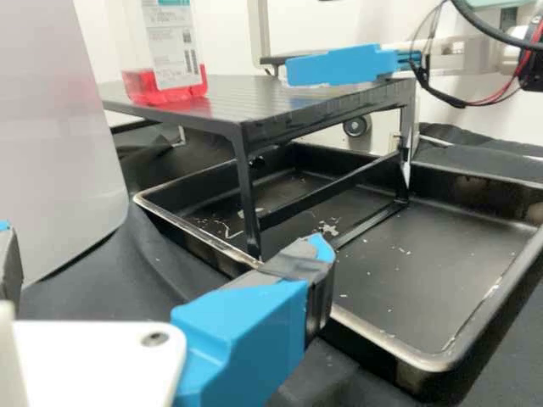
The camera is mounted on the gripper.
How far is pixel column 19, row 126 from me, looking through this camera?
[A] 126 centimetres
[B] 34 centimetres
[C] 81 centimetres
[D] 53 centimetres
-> B
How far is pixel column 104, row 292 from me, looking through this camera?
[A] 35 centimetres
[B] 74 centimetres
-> A
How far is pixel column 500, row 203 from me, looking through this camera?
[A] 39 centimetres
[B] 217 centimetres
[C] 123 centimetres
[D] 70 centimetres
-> A
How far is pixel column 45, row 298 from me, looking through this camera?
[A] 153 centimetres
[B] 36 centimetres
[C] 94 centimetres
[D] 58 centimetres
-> B
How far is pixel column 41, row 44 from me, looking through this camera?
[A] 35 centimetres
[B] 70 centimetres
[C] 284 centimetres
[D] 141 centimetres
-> A
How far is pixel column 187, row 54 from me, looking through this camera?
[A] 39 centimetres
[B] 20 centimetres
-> A
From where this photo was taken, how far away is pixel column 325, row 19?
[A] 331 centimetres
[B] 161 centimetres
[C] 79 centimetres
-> C
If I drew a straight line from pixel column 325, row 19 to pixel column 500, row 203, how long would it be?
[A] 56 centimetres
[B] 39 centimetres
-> A
